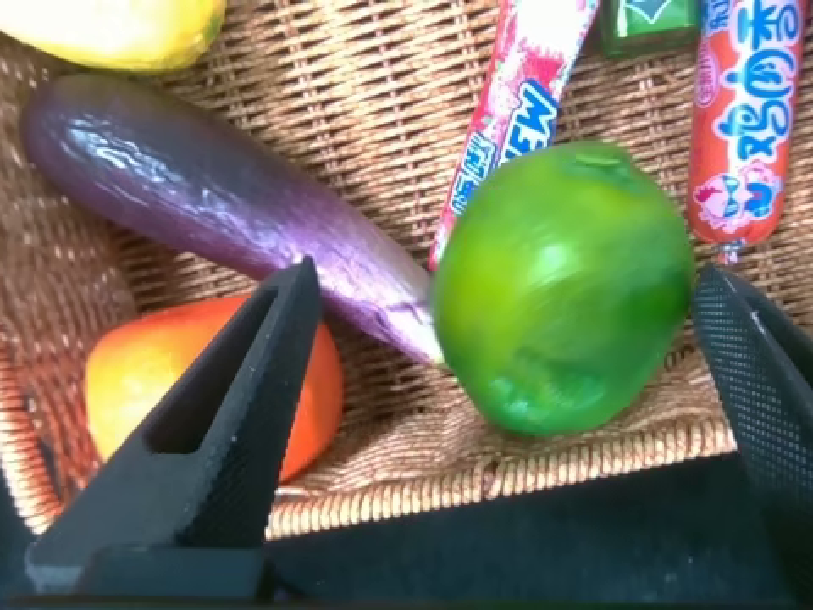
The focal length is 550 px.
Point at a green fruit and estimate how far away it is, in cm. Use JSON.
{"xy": [563, 278], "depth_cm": 12.7}
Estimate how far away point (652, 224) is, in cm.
13.3
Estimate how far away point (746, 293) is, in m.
0.110
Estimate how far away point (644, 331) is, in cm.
13.7
